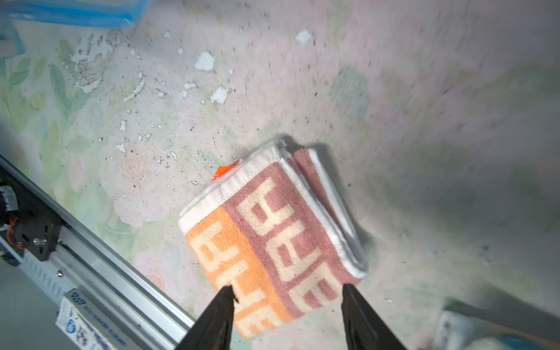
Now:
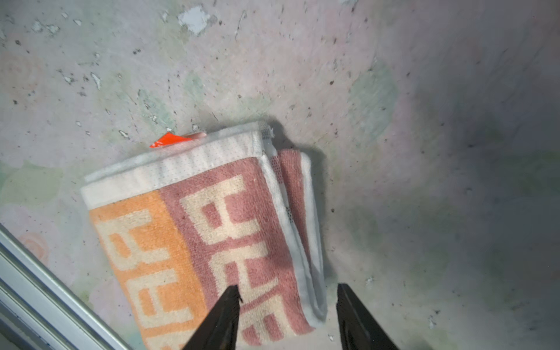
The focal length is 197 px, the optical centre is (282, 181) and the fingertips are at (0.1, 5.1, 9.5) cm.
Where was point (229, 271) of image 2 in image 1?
[282, 252]
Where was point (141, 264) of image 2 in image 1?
[222, 263]
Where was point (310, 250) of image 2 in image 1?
[339, 220]
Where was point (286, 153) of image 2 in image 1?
[298, 153]
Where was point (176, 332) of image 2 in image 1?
[256, 311]
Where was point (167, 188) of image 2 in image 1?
[227, 202]
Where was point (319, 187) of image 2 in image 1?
[332, 170]
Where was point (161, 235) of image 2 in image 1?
[230, 236]
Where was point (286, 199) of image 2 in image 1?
[306, 184]
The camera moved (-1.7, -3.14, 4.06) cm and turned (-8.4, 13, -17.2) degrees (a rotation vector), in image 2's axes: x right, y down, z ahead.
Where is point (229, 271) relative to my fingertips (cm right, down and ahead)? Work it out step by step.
In image 1: (282, 252)
Lens distortion: small
With the camera's turn undone = (282, 252) rotated by (8.4, -13, 17.2) degrees = (221, 213)
Parallax in y = 213 − 271 = -58 px
Pixels from centre = 213 − 181 = 32 px
Depth = (focal length × move down − pixels from centre × move ahead) ÷ parallax = (197 × (-3.14) − 32 × 4.06) ÷ (-58) = (-618.58 − 129.92) ÷ (-58) = -748.5 ÷ (-58) = 12.9 cm
Right of the camera ≈ -3.5 cm
Down from the camera ≈ 5.5 cm
From the fingertips = (right, down, depth) − fingertips = (-3.5, 5.5, 12.9) − (0.1, 5.1, 9.5) = (-3.6, 0.4, 3.4) cm
If I closed now, would that point be between the fingertips? no
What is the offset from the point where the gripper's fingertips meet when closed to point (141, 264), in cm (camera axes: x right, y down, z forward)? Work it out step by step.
In image 1: (222, 263)
Lens distortion: small
With the camera's turn undone = (222, 263) rotated by (8.4, -13, 17.2) degrees = (153, 209)
Parallax in y = 209 − 264 = -55 px
Pixels from centre = 209 − 181 = 28 px
Depth = (focal length × move down − pixels from centre × move ahead) ÷ parallax = (197 × (-3.14) − 28 × 4.06) ÷ (-55) = (-618.58 − 113.68) ÷ (-55) = -732.26 ÷ (-55) = 13.3 cm
Right of the camera ≈ -9.6 cm
Down from the camera ≈ 5.3 cm
From the fingertips = (right, down, depth) − fingertips = (-9.6, 5.3, 13.3) − (0.1, 5.1, 9.5) = (-9.7, 0.2, 3.8) cm
If I closed now, would that point be between the fingertips? no
